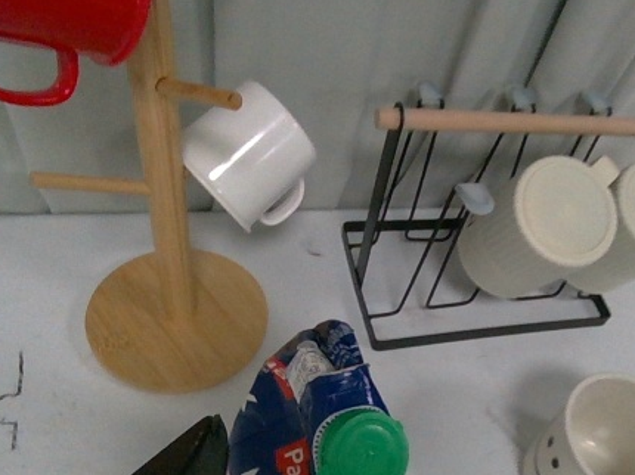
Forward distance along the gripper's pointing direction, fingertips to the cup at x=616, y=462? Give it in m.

0.241 m

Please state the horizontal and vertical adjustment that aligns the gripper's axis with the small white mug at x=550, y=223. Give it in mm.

83 mm right / 76 mm down

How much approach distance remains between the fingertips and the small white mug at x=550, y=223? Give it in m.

0.269 m

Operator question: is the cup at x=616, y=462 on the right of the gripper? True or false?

true

